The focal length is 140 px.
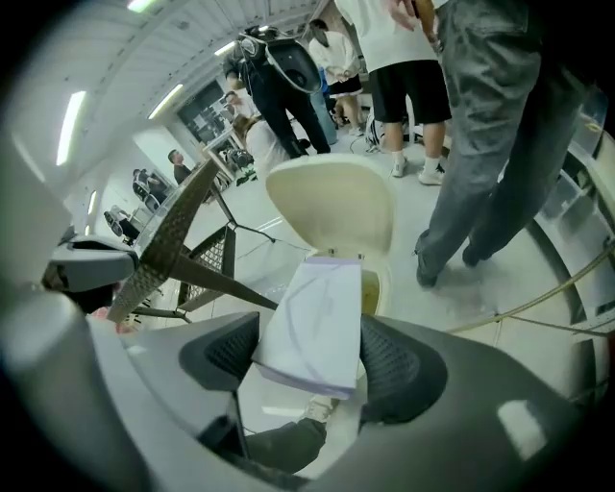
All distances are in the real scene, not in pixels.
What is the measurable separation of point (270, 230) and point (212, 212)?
1.497 metres

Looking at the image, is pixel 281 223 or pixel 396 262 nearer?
pixel 396 262

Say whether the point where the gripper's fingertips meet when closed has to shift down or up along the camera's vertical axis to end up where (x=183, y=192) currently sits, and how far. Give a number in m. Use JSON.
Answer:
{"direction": "up", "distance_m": 0.194}

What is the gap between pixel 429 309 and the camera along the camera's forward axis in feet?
1.564

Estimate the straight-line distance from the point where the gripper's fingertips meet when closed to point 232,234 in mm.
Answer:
737

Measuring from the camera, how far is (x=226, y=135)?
182.7 centimetres

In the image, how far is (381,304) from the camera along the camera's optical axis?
0.263 m

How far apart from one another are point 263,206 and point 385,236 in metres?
1.389

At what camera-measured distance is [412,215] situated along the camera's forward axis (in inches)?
29.04

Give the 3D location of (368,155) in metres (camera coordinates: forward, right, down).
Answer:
(1.256, 0.596, -0.872)

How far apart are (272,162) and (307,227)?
4.308 ft

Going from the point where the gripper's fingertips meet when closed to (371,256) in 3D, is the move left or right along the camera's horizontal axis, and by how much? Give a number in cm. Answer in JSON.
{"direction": "right", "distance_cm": 14.5}

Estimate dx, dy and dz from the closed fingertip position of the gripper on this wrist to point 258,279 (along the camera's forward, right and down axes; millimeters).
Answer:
(830, -337, 196)

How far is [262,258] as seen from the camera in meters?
1.020

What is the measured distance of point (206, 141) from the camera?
2.021 m

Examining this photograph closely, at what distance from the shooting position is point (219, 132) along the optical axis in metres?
2.227

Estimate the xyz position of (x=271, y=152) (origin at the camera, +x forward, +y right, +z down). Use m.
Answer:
(1.250, -0.361, -0.877)

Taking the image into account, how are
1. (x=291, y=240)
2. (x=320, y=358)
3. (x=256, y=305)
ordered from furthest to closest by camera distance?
(x=291, y=240) → (x=256, y=305) → (x=320, y=358)

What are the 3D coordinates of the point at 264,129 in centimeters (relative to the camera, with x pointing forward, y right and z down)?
(114.5, -42.0, -108.5)

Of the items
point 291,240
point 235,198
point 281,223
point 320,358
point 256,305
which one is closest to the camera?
point 320,358

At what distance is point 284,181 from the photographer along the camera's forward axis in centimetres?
19.6

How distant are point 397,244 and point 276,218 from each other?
936mm

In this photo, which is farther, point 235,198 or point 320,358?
point 235,198

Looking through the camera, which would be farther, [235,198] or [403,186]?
[235,198]

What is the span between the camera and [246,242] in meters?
1.201

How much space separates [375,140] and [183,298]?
1.965 metres

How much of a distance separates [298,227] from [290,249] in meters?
0.684
